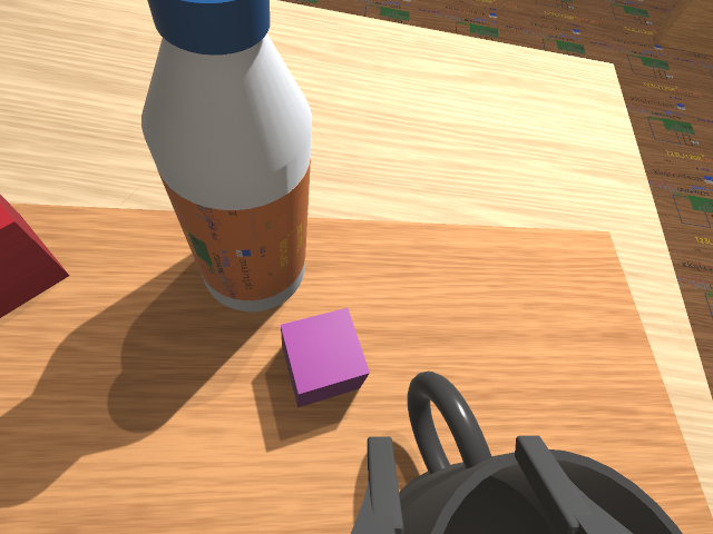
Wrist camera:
| larger camera distance the cube at x=323, y=356 or the bottle at x=231, y=147 | The cube. |
| Euclidean distance the cube at x=323, y=356 to the bottle at x=231, y=147 | 99mm. |
| the spot at x=231, y=239/the spot at x=412, y=141 farther from lens | The spot at x=412, y=141. |
| measured depth of the spot at x=144, y=406 | 197mm. |
| range delta the spot at x=700, y=35 minus the spot at x=387, y=215 | 1477mm. |
